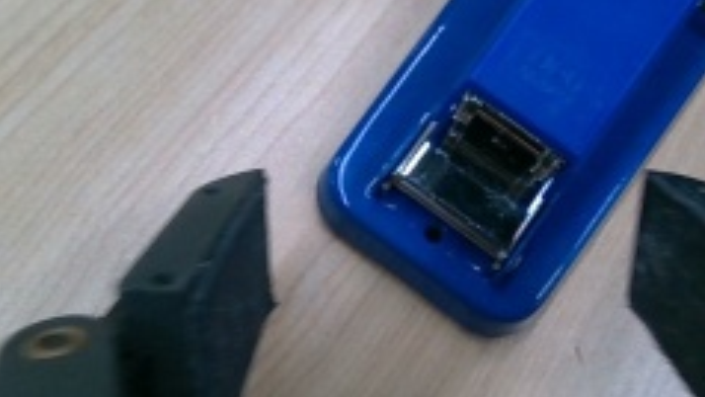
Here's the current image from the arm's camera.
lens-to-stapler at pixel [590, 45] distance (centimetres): 10.1
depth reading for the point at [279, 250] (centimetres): 12.6
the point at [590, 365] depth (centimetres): 12.3
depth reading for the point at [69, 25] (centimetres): 13.8
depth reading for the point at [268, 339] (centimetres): 12.0
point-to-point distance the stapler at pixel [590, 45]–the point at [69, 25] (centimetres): 10.5
